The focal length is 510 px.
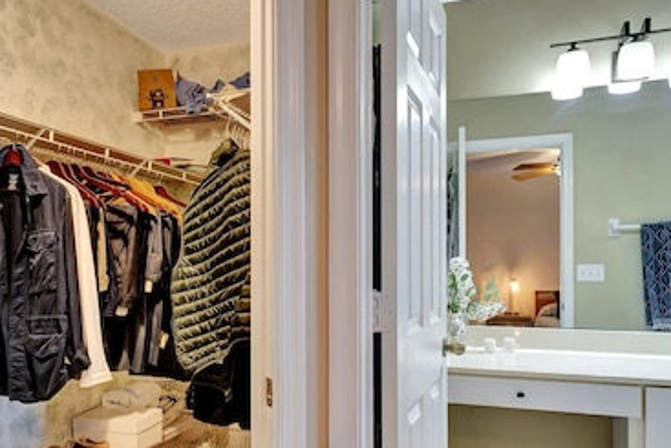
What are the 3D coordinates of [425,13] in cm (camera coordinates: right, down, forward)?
(25, -61, 159)

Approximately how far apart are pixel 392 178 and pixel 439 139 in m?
0.69

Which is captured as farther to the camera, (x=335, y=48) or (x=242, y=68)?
(x=242, y=68)

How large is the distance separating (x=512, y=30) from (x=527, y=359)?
1574 millimetres

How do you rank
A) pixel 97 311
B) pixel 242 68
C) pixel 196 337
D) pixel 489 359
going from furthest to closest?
pixel 242 68 → pixel 489 359 → pixel 97 311 → pixel 196 337

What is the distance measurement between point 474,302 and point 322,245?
1.66 m

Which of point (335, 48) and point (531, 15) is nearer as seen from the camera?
point (335, 48)

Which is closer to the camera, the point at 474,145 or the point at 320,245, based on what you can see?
the point at 320,245

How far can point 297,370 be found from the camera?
1.01 metres

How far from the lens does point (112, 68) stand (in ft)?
8.88

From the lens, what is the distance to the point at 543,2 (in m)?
2.61

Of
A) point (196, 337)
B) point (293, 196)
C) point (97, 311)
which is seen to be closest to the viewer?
point (293, 196)

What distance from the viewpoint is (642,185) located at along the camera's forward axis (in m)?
2.48

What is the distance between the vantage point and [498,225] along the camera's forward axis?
8.67ft

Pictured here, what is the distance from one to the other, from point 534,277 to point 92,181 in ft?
7.03

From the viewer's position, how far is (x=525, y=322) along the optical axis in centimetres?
259

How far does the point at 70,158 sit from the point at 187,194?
2.58 feet

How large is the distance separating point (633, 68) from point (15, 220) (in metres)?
2.64

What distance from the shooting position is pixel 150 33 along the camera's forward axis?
9.49ft

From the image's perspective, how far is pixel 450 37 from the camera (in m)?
2.74

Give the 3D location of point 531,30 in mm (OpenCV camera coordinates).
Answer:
(923, -921, 2635)

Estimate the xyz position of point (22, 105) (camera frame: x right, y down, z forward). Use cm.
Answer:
(-137, -52, 216)

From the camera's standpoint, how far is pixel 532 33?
2.63m
